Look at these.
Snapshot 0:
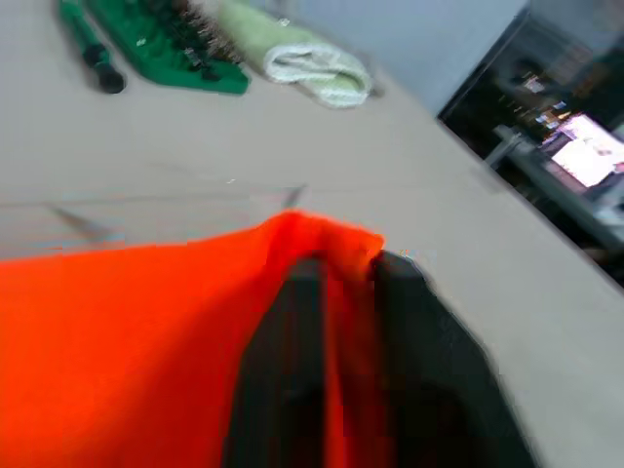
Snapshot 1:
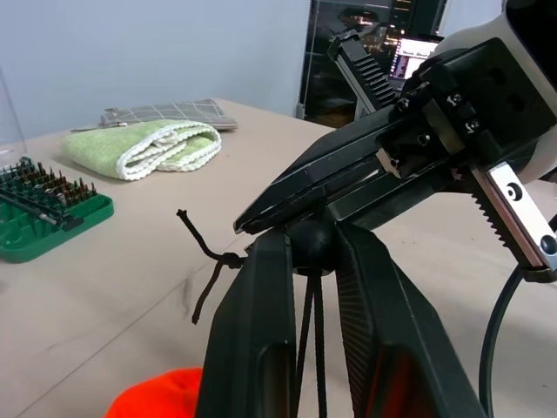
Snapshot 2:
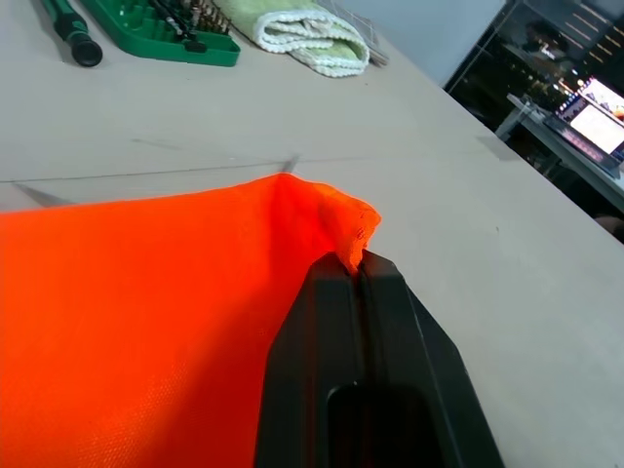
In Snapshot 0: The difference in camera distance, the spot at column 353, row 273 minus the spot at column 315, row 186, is -22.0 centimeters.
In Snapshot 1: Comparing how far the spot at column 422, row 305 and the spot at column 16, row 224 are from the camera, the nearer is the spot at column 422, row 305.
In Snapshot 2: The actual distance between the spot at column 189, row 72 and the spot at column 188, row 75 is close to 0.6 centimeters.
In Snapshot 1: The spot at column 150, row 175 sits 45.2 centimeters from the camera.
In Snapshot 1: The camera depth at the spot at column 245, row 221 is 10.2 centimeters.
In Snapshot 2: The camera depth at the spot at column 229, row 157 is 24.6 centimeters.
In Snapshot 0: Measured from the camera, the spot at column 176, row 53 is 32.3 centimeters away.
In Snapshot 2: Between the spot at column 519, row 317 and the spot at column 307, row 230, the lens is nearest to the spot at column 307, row 230.
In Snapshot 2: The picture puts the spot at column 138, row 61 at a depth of 27.6 centimeters.
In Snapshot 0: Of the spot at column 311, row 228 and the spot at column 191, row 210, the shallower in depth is the spot at column 311, row 228.
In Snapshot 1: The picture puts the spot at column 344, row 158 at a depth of 10.6 centimeters.
